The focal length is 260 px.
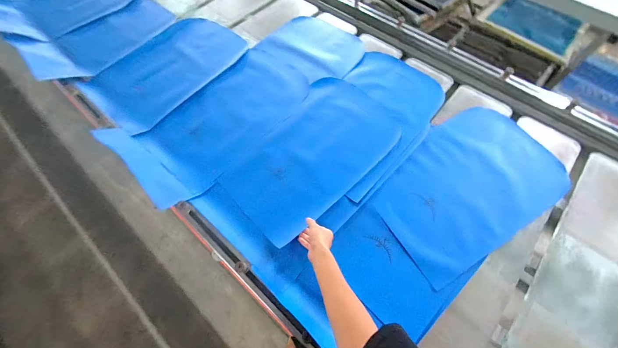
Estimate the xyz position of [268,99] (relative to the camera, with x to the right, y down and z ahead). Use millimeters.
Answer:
(-152, -279, 990)

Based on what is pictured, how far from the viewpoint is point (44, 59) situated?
1076mm

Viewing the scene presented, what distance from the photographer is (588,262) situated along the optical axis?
2.285 ft

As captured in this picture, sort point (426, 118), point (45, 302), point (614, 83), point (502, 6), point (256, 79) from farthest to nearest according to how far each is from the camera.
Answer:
point (502, 6) > point (614, 83) > point (45, 302) > point (256, 79) > point (426, 118)

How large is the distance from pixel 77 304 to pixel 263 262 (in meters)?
1.434

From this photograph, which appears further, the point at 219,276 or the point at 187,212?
the point at 219,276

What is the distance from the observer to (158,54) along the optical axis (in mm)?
1119

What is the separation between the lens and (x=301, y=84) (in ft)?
3.312

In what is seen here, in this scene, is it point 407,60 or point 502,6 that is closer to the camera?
point 407,60

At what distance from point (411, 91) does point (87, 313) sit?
6.355ft

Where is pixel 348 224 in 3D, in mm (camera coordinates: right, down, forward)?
(113, 144, 758)

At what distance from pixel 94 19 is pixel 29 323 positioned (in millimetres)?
1575

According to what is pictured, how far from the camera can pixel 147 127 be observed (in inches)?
36.43

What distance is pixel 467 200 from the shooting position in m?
0.780

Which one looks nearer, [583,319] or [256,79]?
[583,319]

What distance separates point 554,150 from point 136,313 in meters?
2.030

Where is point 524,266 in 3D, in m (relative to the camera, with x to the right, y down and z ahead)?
(0.583, 0.249, 0.711)

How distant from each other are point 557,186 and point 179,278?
1736 mm

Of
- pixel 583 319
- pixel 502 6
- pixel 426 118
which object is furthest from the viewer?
pixel 502 6

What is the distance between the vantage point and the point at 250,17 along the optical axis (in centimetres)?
124.7

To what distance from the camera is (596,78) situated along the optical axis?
67.13 inches

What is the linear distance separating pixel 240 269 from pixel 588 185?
106.2cm

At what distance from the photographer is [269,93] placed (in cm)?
100.5
